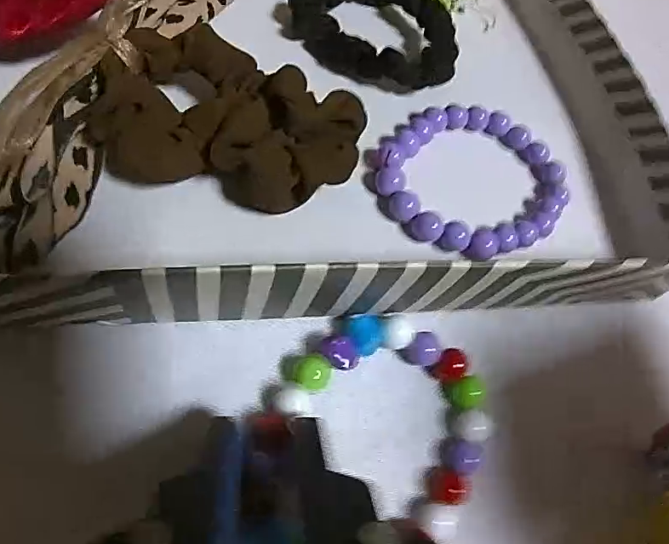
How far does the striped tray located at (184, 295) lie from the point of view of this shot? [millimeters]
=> 113 millimeters.
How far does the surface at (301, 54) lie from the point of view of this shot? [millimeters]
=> 184 millimeters.
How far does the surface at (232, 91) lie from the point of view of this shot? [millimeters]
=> 148 millimeters.
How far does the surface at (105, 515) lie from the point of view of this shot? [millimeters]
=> 108 millimeters.
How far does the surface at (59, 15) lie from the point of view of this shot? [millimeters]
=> 144 millimeters.
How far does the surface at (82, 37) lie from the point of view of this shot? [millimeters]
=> 130 millimeters.
